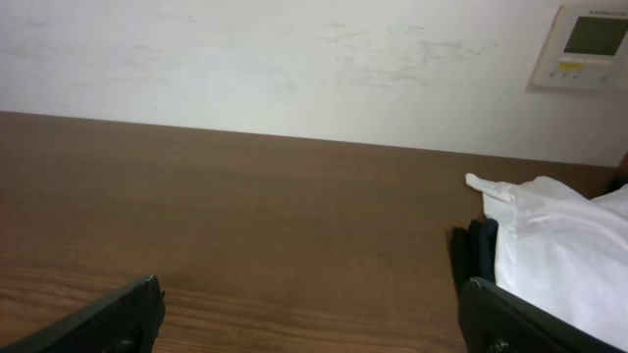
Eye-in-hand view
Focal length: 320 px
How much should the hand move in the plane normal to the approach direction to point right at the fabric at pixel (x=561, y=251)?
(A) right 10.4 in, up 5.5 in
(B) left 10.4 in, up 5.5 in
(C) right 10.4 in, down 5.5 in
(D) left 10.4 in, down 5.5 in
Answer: (C) right 10.4 in, down 5.5 in
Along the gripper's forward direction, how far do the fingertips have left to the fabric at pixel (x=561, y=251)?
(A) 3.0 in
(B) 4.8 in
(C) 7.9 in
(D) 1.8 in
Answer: (C) 7.9 in
